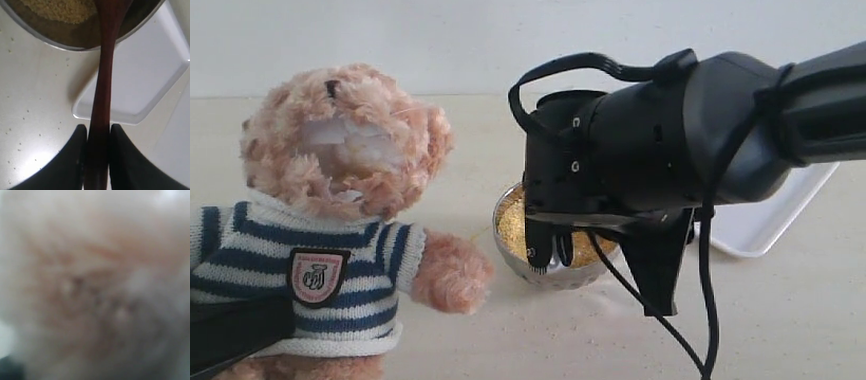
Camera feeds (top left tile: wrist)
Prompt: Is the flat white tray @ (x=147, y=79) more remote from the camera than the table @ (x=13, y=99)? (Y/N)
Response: Y.

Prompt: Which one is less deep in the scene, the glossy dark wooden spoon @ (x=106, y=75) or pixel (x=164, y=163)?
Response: The glossy dark wooden spoon @ (x=106, y=75).

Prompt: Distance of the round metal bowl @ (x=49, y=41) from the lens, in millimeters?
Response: 108 millimeters.

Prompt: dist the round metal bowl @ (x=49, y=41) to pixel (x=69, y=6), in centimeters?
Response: 4.2 centimeters.

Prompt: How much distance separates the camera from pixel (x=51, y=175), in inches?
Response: 2.7 inches.

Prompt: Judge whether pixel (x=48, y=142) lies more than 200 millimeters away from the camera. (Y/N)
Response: Y.

